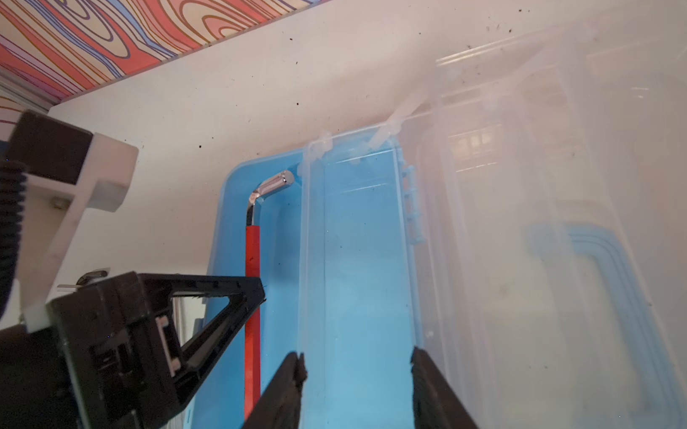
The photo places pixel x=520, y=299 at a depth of 20 cm.
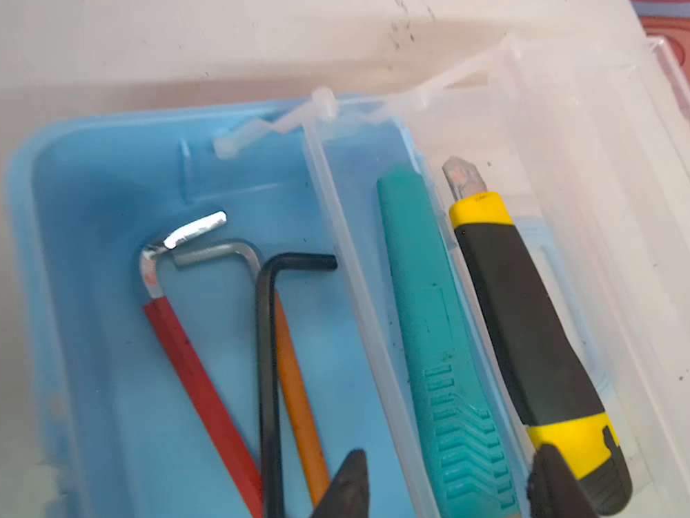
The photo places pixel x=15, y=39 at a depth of 28 cm.
